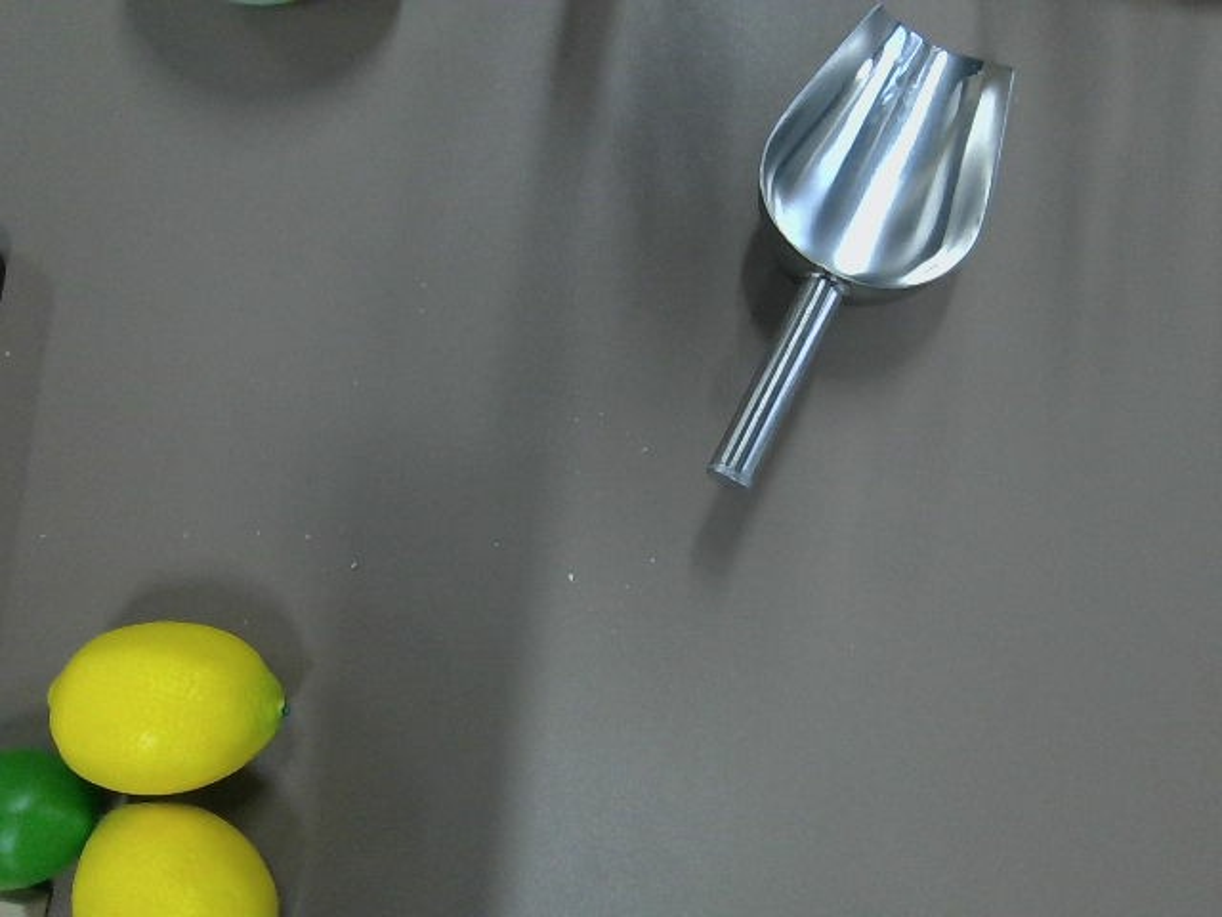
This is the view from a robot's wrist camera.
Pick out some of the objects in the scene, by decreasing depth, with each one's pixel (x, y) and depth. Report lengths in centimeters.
- metal scoop: [879, 174], 39.2 cm
- green object: [48, 814], 34.6 cm
- yellow lemon: [163, 705], 33.4 cm
- yellow lemon: [155, 858], 33.1 cm

